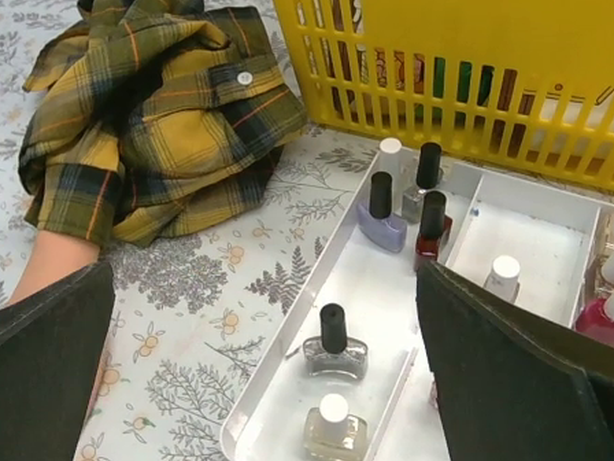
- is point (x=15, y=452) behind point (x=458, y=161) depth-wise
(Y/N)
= N
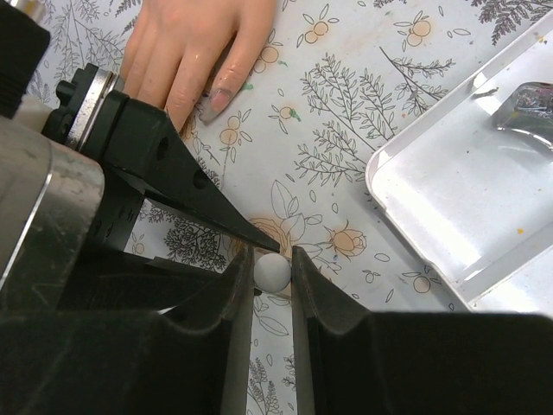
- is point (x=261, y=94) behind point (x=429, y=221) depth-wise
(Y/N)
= Y
